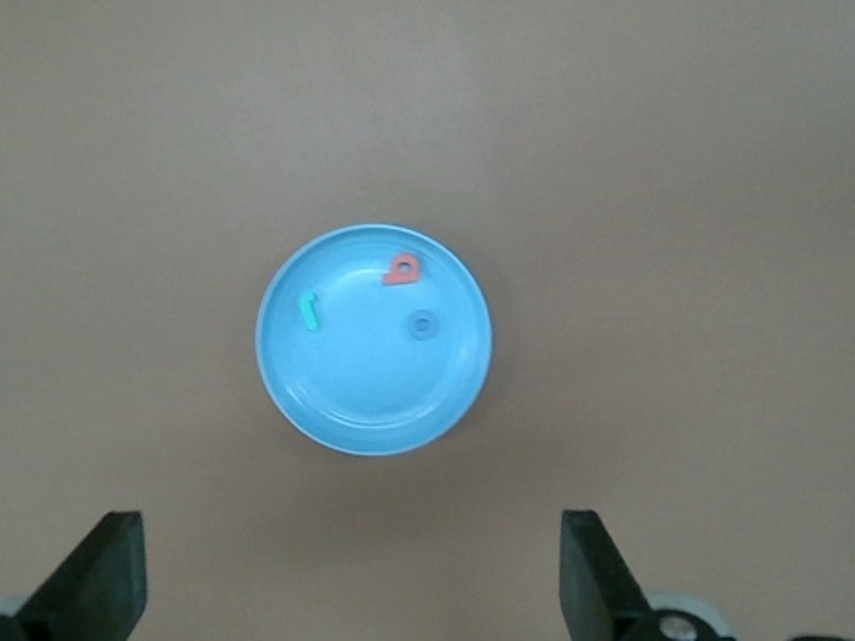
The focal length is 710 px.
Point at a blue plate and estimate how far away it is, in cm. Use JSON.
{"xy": [376, 365], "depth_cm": 61.9}
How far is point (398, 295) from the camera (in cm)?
61.6
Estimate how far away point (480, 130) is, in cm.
61.5
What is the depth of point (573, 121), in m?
0.617
